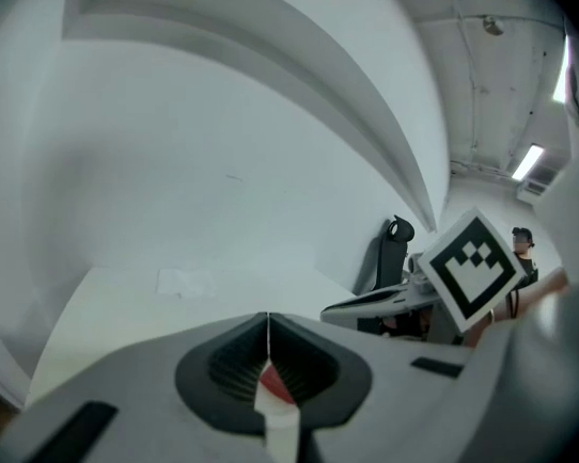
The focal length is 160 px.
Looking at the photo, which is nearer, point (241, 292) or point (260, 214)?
point (241, 292)

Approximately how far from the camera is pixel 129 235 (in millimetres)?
275

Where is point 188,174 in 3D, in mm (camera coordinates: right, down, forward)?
(-238, -139, 329)

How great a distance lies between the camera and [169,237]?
339mm

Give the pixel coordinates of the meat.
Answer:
(276, 385)

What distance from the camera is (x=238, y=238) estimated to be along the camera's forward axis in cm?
46.2

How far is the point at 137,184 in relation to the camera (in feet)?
0.859

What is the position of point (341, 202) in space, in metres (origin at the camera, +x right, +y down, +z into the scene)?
(0.234, -0.132, 0.713)

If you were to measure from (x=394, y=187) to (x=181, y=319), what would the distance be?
4.508ft

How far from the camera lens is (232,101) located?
33.2cm

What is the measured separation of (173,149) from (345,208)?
70.0 centimetres

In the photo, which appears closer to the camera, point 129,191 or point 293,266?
point 129,191

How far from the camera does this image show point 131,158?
0.238m

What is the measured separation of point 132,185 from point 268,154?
0.361m

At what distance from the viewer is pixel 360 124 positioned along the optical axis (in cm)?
65.4

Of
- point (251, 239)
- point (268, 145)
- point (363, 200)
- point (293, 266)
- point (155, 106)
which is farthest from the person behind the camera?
point (363, 200)

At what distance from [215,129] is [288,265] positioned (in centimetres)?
51.8

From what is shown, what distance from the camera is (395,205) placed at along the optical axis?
1177 millimetres
